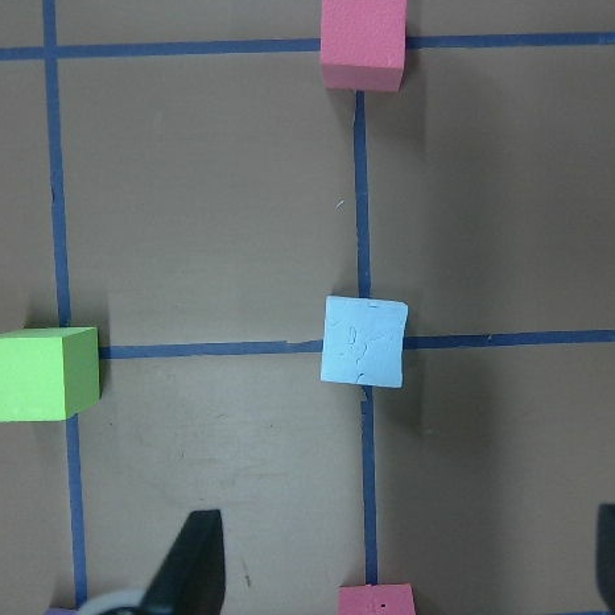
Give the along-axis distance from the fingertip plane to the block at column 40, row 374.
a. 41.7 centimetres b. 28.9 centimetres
b
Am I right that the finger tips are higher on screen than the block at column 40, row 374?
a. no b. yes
a
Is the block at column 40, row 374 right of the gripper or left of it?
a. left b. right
a
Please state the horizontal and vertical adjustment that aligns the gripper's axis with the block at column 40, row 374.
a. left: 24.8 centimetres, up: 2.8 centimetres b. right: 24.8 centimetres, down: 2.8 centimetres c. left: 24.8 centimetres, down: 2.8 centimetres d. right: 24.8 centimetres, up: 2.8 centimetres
c
